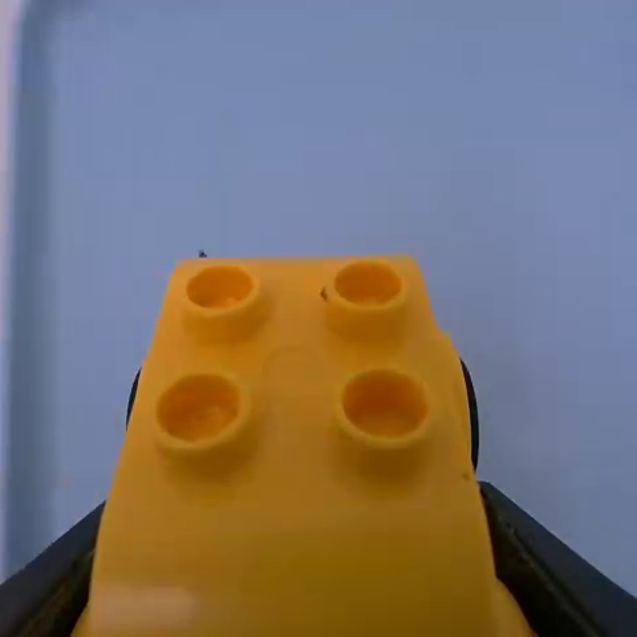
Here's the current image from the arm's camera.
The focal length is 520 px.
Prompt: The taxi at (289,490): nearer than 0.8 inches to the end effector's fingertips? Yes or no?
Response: No

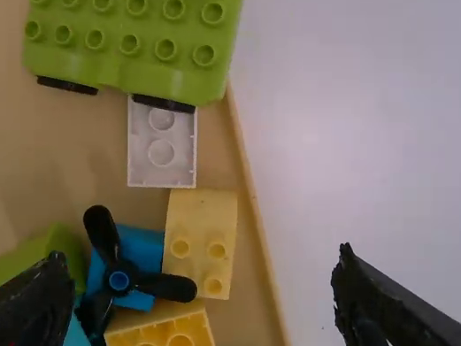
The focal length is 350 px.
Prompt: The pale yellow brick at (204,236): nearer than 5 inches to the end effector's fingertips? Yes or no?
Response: Yes

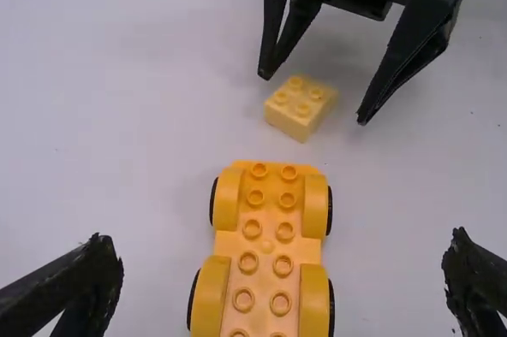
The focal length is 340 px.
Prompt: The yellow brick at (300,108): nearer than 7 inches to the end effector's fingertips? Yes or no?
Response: Yes

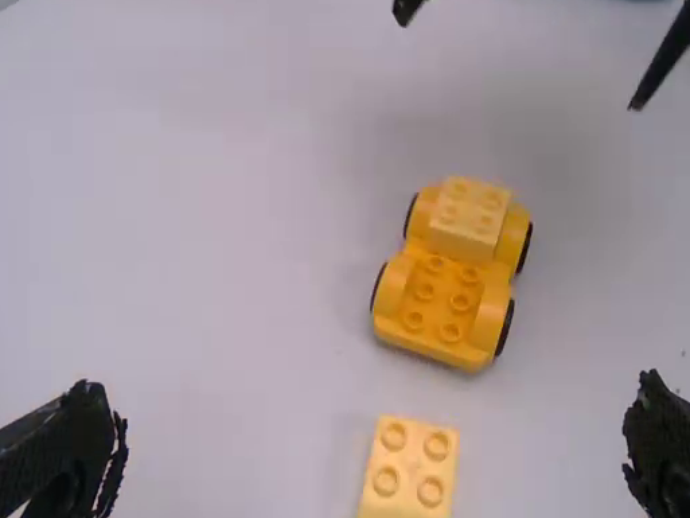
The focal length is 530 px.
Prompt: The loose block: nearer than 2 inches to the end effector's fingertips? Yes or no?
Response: No

